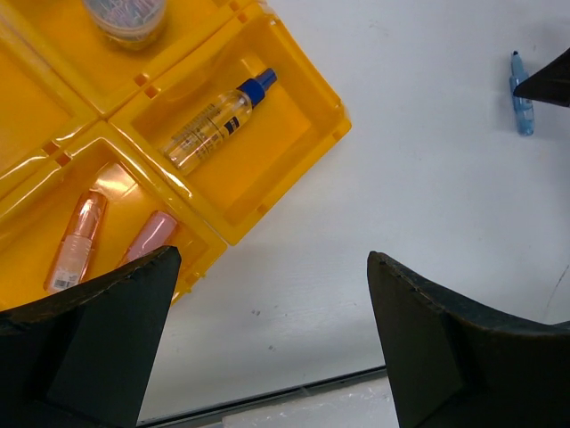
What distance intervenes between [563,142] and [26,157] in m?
0.647

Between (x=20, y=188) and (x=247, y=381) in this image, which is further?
(x=247, y=381)

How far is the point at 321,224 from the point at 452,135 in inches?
8.34

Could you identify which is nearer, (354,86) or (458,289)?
(354,86)

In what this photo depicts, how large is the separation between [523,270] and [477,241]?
0.101 metres

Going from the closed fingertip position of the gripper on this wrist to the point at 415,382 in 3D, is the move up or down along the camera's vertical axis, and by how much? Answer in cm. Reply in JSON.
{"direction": "down", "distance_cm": 2.8}

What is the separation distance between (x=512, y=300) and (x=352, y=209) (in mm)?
290

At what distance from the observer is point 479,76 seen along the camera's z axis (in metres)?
0.446

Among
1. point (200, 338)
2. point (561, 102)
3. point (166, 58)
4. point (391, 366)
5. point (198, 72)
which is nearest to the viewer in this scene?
point (391, 366)

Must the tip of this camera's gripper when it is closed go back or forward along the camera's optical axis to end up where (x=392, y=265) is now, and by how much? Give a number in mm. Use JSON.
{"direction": "back", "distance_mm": 28}

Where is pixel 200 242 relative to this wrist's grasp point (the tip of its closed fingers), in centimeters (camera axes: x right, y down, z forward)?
(-5.5, 0.1, 10.4)

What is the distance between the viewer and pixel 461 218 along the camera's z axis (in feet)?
1.444

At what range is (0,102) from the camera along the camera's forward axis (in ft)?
0.855

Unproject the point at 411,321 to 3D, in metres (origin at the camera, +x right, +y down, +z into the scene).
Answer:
(0.035, 0.029, 0.098)

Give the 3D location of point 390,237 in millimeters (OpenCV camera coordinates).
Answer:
(121, 23, 400)

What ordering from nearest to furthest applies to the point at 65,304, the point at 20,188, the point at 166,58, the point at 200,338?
the point at 65,304, the point at 20,188, the point at 166,58, the point at 200,338

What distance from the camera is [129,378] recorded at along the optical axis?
0.107 meters

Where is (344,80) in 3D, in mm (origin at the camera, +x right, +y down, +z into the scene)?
(63, -146, 373)

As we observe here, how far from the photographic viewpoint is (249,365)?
34.3 centimetres

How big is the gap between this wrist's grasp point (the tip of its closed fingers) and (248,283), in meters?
0.198

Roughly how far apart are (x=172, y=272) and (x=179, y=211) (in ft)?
0.329

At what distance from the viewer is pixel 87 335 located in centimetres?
8.4

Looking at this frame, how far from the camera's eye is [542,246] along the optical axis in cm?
50.1

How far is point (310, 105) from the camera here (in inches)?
13.25

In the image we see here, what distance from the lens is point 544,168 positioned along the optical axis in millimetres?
498

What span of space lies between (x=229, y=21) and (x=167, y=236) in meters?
0.173
